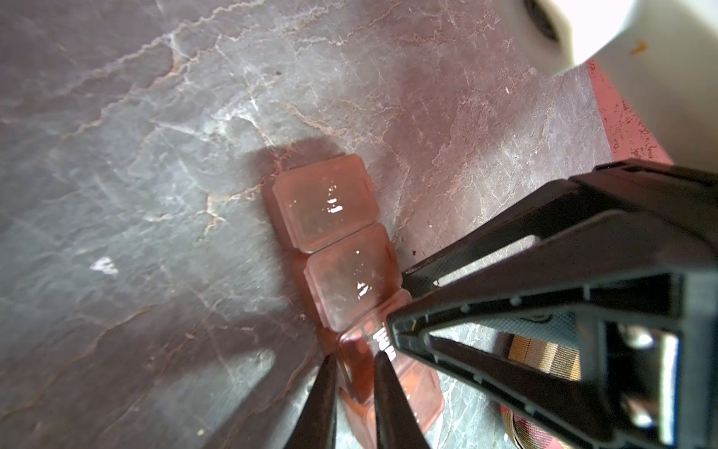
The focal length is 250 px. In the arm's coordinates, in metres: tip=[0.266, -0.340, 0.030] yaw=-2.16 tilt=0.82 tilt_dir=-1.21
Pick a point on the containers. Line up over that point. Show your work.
Containers: at (322, 202)
Spot straight below the gripper: (353, 369)
Gap right in the image ≈ -0.014 m
Gap up in the image ≈ 0.058 m
Image right, in the arm's axes = (cos(yaw), sin(yaw)) = (cos(-2.16), sin(-2.16)) = (-0.556, -0.831)
Image up, in the arm's axes = (-sin(yaw), cos(yaw)) = (0.831, -0.556)
Move = gap right × image right + gap up × image up = -0.014 × (-0.556, -0.831) + 0.058 × (0.831, -0.556) = (0.056, -0.021) m
Target = tip + move = (0.266, -0.340) + (0.056, -0.021) = (0.322, -0.361) m
Distance to move = √(0.056² + (-0.021)²) = 0.060 m
Lined up already (within 0.02 m)? 0.060 ≥ 0.02, so no
